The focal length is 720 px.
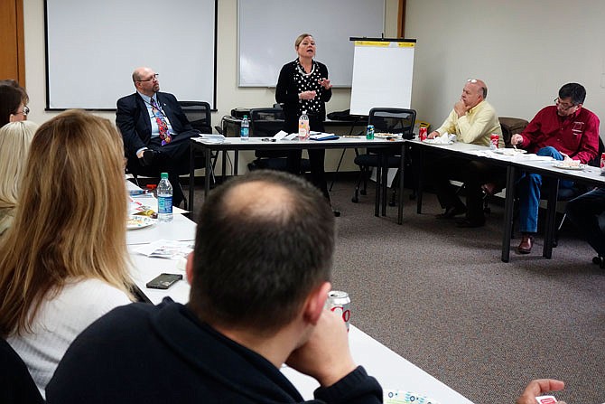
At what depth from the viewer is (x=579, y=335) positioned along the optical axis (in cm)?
371

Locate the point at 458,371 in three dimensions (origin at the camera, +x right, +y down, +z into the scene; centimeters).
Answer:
(70, 76, 323)

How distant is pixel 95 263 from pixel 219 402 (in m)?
0.89

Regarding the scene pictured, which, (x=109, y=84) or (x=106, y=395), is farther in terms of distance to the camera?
(x=109, y=84)

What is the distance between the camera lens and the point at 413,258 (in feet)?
16.9

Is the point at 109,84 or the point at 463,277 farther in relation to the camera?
the point at 109,84

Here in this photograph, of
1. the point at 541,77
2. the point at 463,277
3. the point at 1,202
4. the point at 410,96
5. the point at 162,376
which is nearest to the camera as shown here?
the point at 162,376

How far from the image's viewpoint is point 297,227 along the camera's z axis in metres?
0.86

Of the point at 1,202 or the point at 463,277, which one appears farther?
the point at 463,277

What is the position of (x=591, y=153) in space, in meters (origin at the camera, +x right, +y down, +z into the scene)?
(2.27, -0.38, 5.66)

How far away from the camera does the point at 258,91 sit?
8.05 meters

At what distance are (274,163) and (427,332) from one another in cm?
343

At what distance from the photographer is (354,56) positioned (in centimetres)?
790

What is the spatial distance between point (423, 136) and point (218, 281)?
554 centimetres

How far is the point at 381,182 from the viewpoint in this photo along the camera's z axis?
23.3 ft

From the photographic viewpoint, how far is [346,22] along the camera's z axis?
8.28 meters

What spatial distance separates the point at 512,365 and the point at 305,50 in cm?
388

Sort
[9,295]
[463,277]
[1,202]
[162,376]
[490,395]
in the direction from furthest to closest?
[463,277] → [490,395] → [1,202] → [9,295] → [162,376]

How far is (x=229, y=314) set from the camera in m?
0.87

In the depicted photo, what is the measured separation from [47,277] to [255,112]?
5.60 metres

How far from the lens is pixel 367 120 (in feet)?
27.0

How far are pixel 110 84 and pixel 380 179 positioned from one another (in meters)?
2.93

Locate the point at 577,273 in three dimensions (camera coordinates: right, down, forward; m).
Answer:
(1.85, 0.48, 4.84)
